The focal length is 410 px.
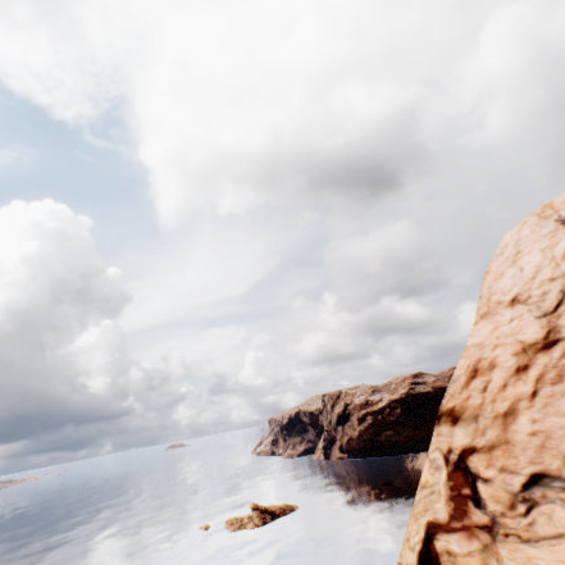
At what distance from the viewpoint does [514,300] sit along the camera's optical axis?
37.8 metres

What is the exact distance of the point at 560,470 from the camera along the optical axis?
2920cm

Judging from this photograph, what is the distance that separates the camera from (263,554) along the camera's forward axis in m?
40.3

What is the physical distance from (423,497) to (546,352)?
14.9 metres

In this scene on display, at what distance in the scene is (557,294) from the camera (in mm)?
34563

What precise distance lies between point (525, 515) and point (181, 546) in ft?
124

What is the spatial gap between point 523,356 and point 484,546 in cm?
1504

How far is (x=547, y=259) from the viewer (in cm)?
3651

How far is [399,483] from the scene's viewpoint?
60.2m

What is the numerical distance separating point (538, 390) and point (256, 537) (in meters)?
33.9

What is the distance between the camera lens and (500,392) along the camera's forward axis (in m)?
34.6

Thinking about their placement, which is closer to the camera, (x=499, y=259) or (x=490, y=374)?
(x=490, y=374)

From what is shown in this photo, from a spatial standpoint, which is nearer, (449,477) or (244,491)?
(449,477)

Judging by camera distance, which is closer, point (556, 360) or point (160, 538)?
point (556, 360)

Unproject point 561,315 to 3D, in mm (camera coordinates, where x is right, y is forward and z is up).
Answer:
(21890, 33618, -2800)

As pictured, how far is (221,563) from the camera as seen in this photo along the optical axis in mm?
39712

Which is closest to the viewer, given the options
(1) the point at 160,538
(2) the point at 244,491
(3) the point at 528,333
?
(3) the point at 528,333

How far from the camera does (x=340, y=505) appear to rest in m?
53.8

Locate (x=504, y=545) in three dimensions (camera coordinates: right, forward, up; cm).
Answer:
(1457, 2722, -1752)

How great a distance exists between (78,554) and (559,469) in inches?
2242

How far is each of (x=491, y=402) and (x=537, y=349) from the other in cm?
567

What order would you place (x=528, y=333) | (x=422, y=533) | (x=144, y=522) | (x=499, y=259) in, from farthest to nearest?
(x=144, y=522) > (x=499, y=259) > (x=528, y=333) > (x=422, y=533)

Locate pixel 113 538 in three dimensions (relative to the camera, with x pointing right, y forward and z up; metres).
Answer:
(-24.91, 56.87, -37.70)
